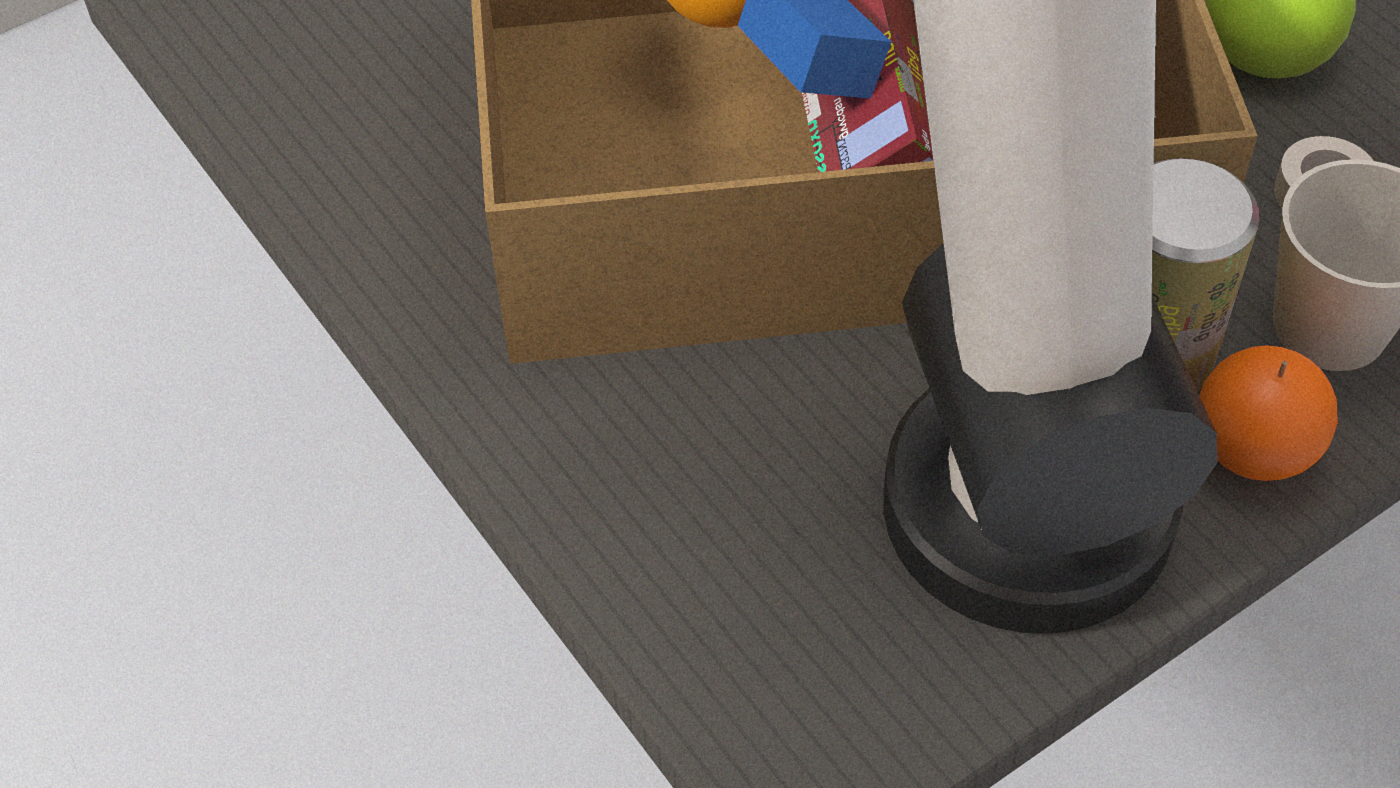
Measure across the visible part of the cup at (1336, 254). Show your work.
Actual size ~ 10.8 cm
Endpoints: (1336, 161), (1336, 370)
Size in pixels = 370 - 161 = 209 px
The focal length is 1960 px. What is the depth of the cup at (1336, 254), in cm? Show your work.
Distance = focal length * actual size / size in pixels = 1960 * 10.8 / 209 = 101.3 cm
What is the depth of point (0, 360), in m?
2.014
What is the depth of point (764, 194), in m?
0.955
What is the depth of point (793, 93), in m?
1.150
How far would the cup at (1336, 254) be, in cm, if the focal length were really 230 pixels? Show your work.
Distance = focal length * actual size / size in pixels = 230 * 10.8 / 209 = 11.9 cm
